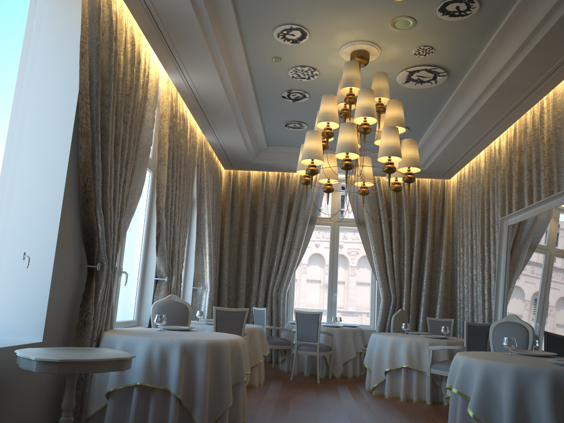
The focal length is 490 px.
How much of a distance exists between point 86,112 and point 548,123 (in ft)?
19.0

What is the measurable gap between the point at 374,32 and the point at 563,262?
3.35 m

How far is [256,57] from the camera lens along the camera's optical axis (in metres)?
6.36

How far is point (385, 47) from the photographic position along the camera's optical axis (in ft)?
19.4

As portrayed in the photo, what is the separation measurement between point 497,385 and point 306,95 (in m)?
4.84

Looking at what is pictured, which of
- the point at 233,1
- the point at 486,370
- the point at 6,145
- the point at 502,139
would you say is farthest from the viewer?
the point at 502,139

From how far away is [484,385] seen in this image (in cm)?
400

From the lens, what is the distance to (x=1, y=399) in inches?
140

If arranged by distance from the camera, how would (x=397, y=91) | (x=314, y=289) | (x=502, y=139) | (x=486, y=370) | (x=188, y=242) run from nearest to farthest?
1. (x=486, y=370)
2. (x=397, y=91)
3. (x=502, y=139)
4. (x=188, y=242)
5. (x=314, y=289)

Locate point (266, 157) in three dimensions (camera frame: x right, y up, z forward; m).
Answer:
(-0.31, 1.11, 10.11)

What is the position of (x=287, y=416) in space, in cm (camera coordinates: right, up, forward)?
(6, -222, 531)

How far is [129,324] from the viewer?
6506 millimetres

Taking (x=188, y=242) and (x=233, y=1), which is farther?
(x=188, y=242)

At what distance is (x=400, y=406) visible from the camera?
6196mm

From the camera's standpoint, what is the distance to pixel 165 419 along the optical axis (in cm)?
428

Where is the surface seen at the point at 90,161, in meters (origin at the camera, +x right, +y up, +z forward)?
(-1.75, 0.46, 4.47)

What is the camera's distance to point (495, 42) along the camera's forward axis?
18.3ft

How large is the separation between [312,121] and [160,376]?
5397 millimetres

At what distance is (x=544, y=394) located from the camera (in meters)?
3.69

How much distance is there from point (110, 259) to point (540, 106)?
5.88 meters

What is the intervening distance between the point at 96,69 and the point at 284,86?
3219 mm

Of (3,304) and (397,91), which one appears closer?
(3,304)

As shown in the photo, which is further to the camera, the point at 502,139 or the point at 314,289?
the point at 314,289
